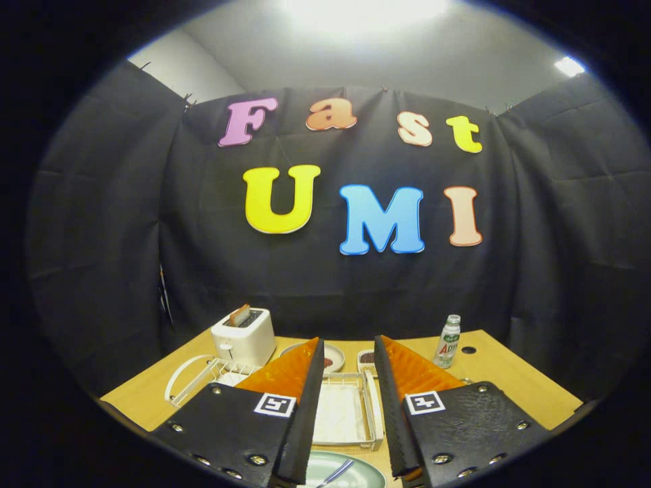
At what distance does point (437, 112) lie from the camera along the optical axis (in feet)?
2.838

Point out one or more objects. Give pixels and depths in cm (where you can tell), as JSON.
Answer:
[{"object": "white rectangular basket", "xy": [376, 407], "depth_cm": 25.5}, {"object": "water bottle", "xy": [447, 341]}, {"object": "table", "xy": [522, 386]}, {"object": "small dish", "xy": [366, 358], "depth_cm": 57.6}, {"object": "spoon", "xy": [338, 471]}, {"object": "pale green plate", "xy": [365, 476]}]

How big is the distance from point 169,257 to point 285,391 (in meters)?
1.060

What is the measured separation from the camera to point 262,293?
0.835 meters

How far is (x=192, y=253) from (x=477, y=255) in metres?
1.265

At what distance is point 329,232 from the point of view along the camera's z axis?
0.851 metres

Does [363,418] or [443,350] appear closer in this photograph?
[363,418]

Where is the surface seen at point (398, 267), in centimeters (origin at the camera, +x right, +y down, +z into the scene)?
(28.7, 10.6, 84.1)

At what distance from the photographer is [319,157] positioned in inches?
34.46

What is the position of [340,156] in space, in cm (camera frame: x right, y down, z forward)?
(5.6, -42.3, 87.3)

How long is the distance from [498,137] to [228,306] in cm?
170.2

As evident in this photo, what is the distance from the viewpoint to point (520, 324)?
2.167ft

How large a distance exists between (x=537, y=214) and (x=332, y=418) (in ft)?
3.936

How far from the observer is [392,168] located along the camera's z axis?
2.828 ft

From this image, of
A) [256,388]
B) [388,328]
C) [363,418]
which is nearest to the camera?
[256,388]

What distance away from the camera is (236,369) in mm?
455

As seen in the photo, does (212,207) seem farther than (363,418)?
Yes

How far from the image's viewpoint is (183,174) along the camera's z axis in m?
0.863
